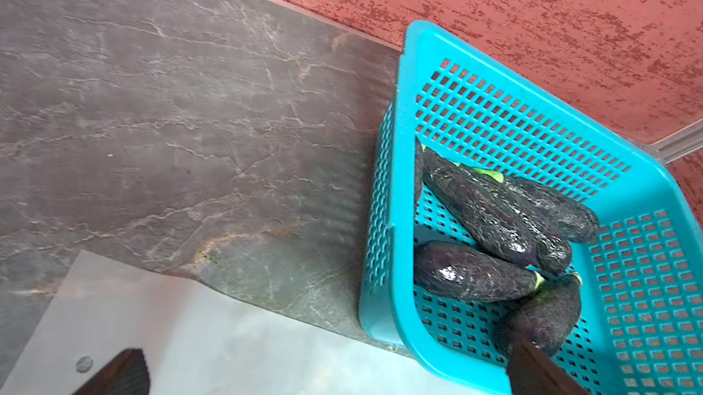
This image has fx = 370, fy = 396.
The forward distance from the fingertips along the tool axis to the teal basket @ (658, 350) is 0.16 m.
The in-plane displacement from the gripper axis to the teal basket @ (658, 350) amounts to 0.30 m right and 0.22 m down.
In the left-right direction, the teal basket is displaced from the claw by 0.30 m right.
